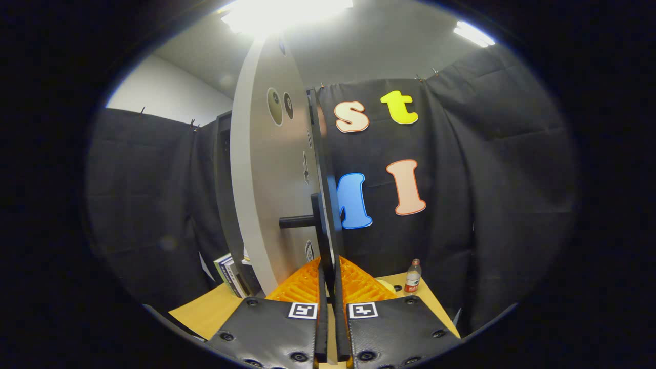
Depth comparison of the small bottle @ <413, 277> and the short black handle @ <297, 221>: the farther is the small bottle.
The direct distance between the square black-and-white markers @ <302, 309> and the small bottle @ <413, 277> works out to 62.2 centimetres.
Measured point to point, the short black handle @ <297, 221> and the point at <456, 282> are 111.3 centimetres apart.
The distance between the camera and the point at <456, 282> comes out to 64.8 centimetres.
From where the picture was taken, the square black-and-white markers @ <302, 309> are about 5.8 centimetres away.
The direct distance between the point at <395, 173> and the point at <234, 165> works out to 79.0 centimetres.
